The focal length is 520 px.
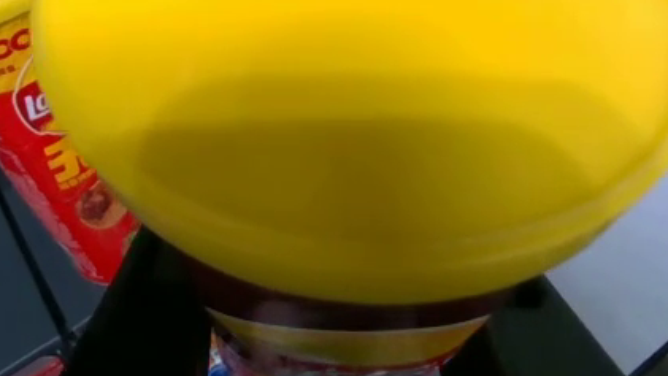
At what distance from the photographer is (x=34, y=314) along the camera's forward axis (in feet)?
0.993

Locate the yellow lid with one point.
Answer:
[362, 65]

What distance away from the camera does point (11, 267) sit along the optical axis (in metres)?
0.320

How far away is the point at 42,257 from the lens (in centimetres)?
32.5

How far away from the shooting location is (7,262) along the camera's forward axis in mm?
322

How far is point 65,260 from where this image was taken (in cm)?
32.4

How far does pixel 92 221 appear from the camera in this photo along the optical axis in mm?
255

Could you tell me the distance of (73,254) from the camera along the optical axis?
280mm
